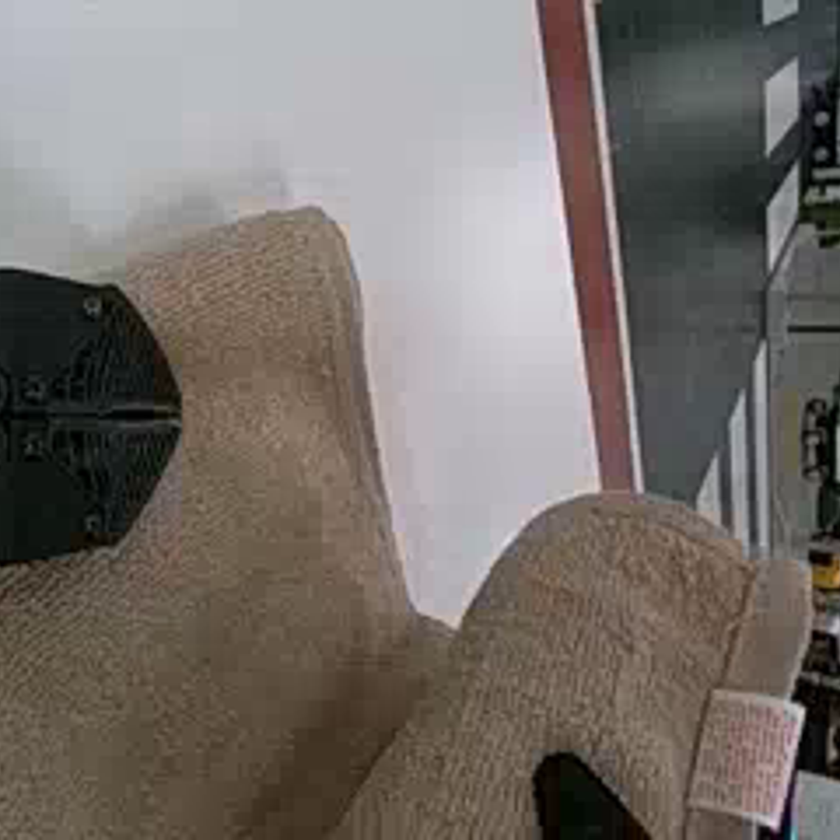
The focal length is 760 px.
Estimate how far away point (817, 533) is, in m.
7.314
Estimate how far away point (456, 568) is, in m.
0.373
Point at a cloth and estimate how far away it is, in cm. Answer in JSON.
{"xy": [194, 684], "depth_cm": 22.5}
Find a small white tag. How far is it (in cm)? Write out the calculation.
Pixel: (750, 726)
Opposite edges: (703, 747), (791, 767)
Size in pixels = √((791 - 703)² + (767 - 747)²) = 90 px
True size ≈ 2.5 cm
Depth = focal length × true size / size in pixels = 760 × 2.5 / 90 = 21.1 cm
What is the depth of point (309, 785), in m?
0.247
